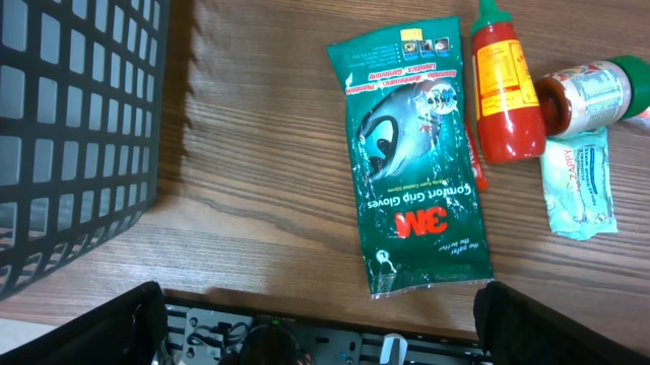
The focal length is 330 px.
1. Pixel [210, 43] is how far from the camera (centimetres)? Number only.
38.1
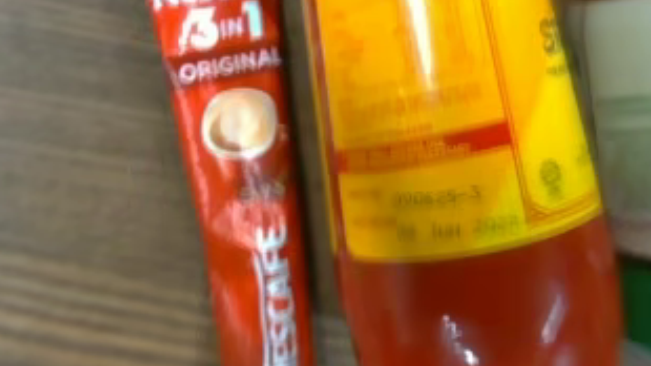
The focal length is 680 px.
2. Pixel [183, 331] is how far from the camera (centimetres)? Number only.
18.1
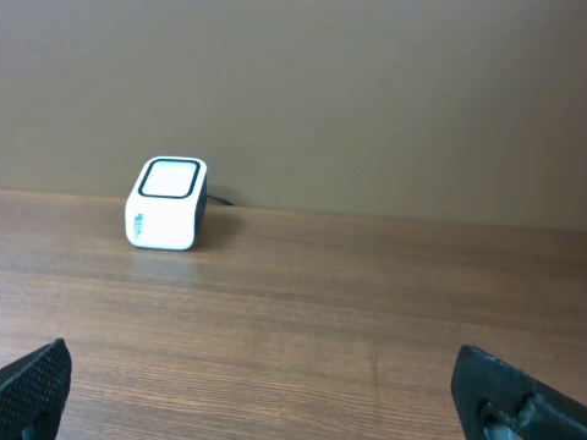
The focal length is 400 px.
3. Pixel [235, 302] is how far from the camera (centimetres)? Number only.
41.4
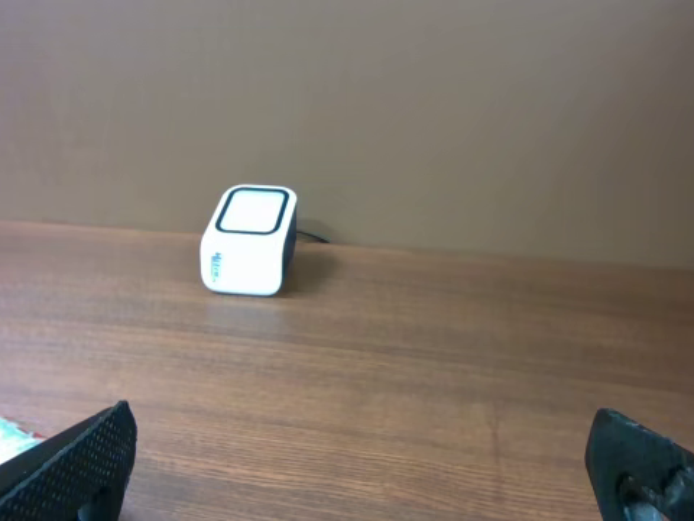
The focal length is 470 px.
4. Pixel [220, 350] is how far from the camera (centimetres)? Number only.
42.6
